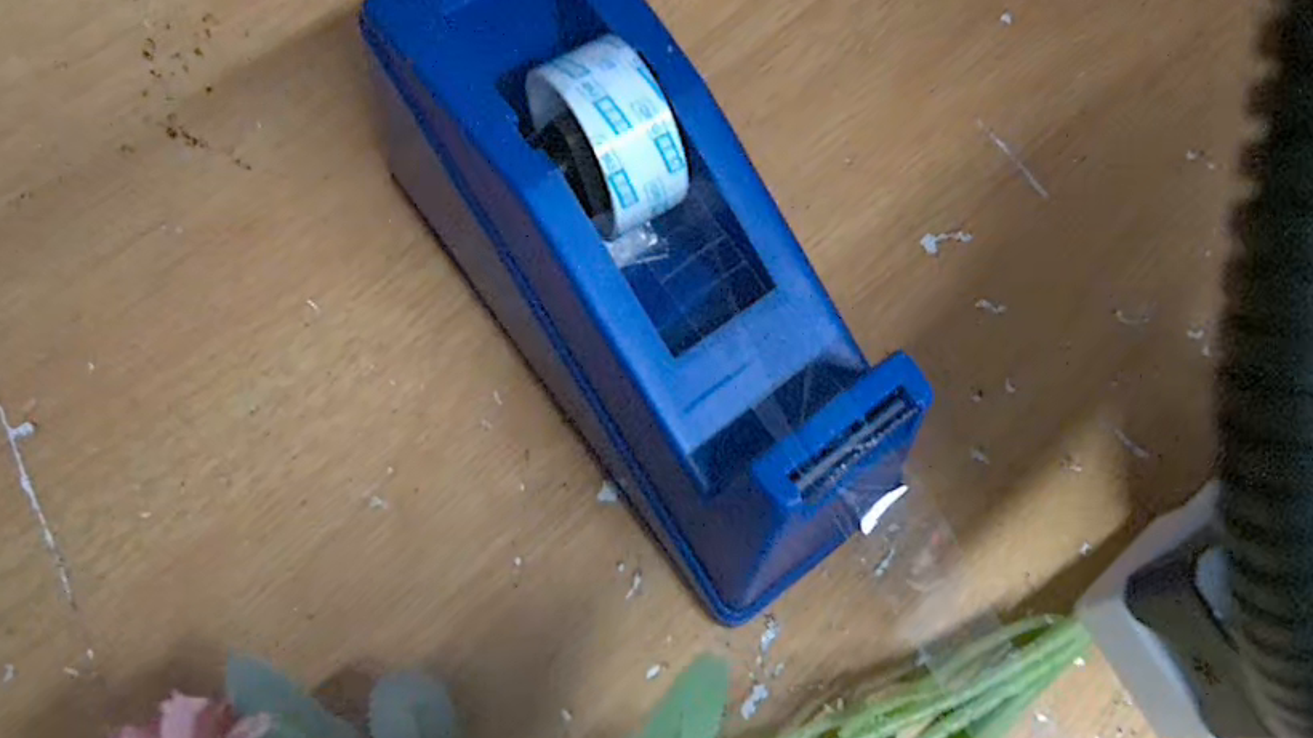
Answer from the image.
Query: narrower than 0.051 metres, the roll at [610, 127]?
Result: yes
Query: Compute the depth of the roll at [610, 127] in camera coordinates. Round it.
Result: 23 centimetres
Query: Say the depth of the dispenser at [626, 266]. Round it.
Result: 24 centimetres
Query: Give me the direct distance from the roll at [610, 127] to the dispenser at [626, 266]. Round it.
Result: 3 centimetres
